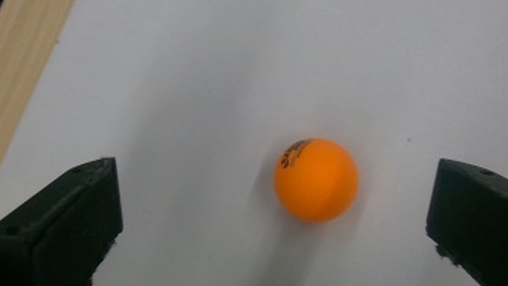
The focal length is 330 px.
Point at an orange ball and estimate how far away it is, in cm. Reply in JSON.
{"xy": [316, 170], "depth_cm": 14.4}
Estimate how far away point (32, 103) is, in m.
0.23
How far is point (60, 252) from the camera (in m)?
0.06
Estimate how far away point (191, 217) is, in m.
0.19
